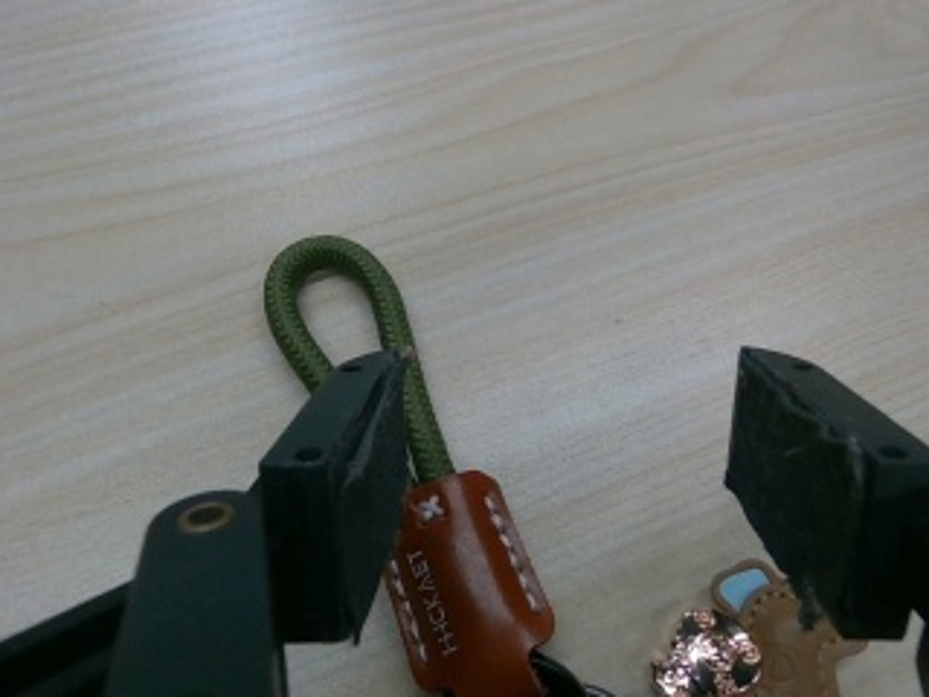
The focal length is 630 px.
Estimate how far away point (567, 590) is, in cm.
12.2
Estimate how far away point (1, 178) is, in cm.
15.2
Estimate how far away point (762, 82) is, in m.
0.188
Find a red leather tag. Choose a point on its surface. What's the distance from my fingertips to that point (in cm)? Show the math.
Where the fingertips would meet: pixel (573, 390), depth ≈ 11.4 cm
Red leather tag: pixel (471, 602), depth ≈ 10.6 cm
Forward = object depth − fingertip depth = 10.6 − 11.4 = -0.8 cm
Right of the fingertips ≈ -1.8 cm
Down from the fingertips ≈ 3.5 cm
Distance = √(forward² + right² + down²) = √((-0.8)² + (-1.8)² + 3.5²) = 4.0 cm
